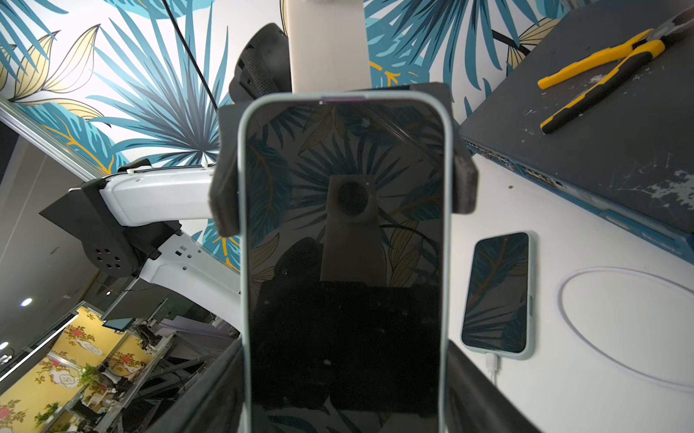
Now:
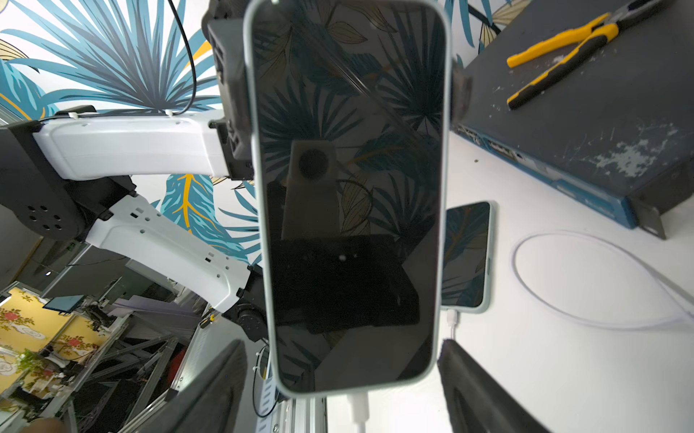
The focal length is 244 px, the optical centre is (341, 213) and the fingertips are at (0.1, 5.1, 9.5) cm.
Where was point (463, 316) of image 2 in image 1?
[504, 362]
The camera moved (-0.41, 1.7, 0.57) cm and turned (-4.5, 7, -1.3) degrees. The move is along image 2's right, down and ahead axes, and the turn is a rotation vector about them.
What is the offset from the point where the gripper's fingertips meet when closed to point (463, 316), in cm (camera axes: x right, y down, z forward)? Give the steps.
Match in image 1: (504, 362)
Lens distortion: small, but non-square pixels can throw off triangulation
Estimated depth ≈ 27.8 cm
Right of the camera ≈ 13.9 cm
Down from the camera ≈ 11.0 cm
Offset = (right, down, depth) − fingertips = (13.9, 11.0, 27.8) − (0.1, 5.1, 9.5) = (13.8, 5.9, 18.3) cm
Between the fingers? no
